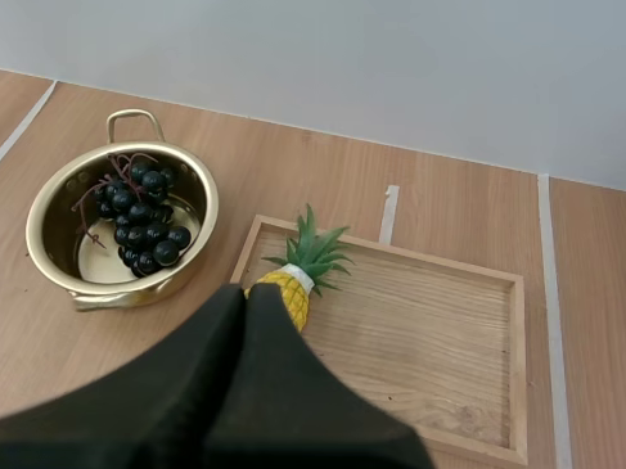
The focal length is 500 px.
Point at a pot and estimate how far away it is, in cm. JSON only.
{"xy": [55, 207], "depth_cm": 46.1}
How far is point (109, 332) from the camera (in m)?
0.443
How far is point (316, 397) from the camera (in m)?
0.066
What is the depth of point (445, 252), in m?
0.501
